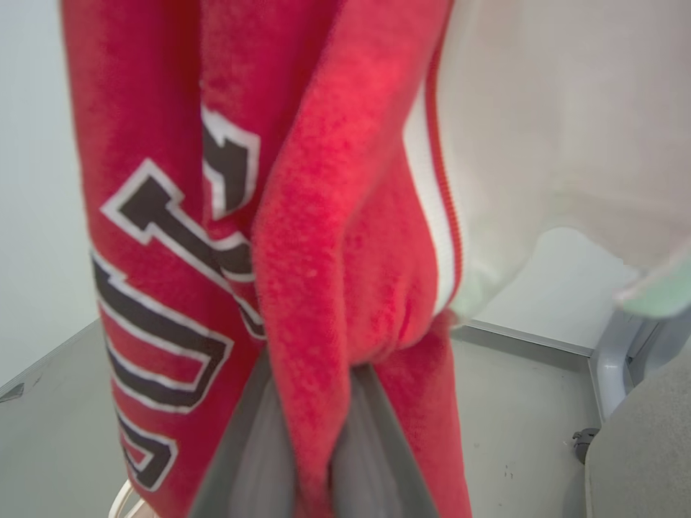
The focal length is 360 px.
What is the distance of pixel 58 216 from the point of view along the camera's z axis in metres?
0.567

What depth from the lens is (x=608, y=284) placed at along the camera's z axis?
611 mm

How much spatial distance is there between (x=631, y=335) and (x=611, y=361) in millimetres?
54

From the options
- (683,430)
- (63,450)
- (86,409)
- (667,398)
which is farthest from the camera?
(86,409)

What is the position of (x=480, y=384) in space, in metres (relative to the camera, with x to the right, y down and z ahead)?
(0.249, 0.235, 0.690)

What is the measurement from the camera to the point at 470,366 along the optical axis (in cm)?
72.5

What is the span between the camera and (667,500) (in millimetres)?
295

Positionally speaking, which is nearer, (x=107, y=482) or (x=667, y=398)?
(x=667, y=398)

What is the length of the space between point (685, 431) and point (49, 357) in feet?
2.955

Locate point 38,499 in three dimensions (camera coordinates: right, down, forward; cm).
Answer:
(-46.9, 37.3, 46.7)

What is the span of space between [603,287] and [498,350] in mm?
231

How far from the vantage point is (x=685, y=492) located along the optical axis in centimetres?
28.3

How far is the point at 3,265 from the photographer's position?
0.500m

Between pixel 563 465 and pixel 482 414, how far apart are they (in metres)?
0.127

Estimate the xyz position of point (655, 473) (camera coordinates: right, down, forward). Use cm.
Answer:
(26.7, 18.6, 32.2)

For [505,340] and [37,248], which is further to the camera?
[505,340]

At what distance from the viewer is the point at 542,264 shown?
0.630 meters

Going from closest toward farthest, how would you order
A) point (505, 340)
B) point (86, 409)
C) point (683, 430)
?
point (683, 430) < point (86, 409) < point (505, 340)

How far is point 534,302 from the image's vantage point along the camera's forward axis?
2.197 ft

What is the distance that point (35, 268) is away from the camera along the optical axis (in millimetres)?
548

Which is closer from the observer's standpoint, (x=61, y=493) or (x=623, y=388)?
(x=61, y=493)

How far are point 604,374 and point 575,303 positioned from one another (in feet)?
0.404

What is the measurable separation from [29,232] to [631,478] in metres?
0.862
